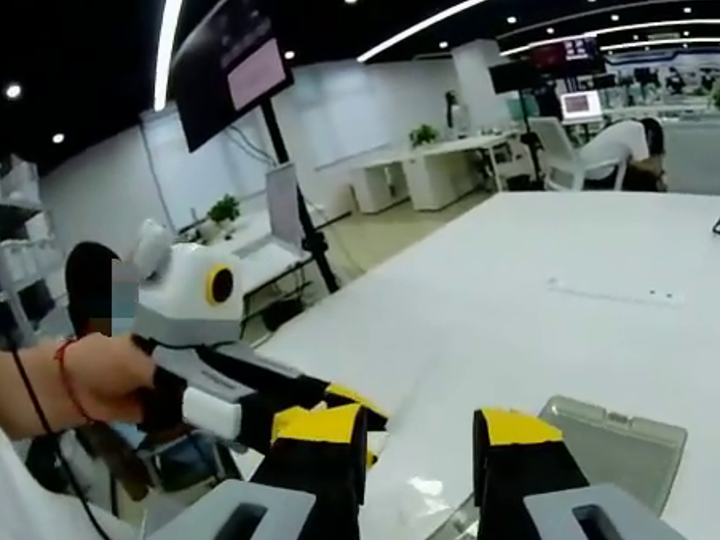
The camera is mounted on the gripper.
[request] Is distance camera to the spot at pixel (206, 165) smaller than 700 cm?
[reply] Yes.
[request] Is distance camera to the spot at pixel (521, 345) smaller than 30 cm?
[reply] No.
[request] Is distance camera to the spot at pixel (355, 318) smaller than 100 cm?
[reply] Yes.
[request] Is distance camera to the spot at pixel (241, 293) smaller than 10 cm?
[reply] No.
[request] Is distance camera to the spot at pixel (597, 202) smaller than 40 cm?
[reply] No.
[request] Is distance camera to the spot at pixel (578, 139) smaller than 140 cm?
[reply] No.
